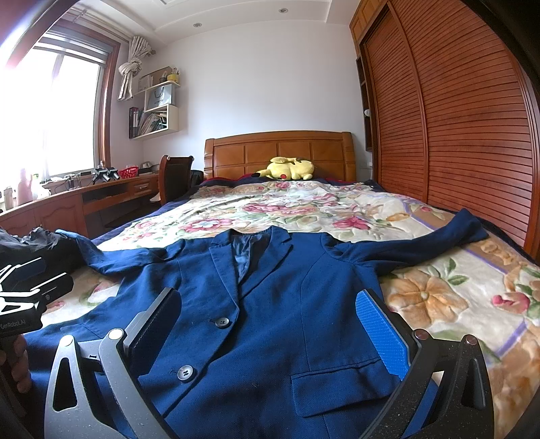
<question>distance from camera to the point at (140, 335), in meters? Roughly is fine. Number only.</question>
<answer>0.07</answer>
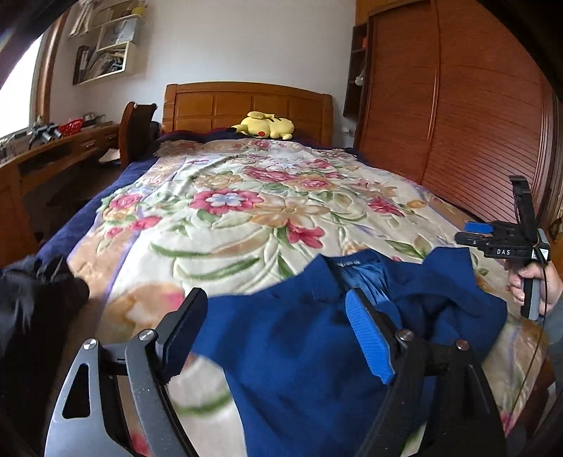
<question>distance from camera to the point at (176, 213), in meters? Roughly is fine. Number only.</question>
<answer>0.49</answer>
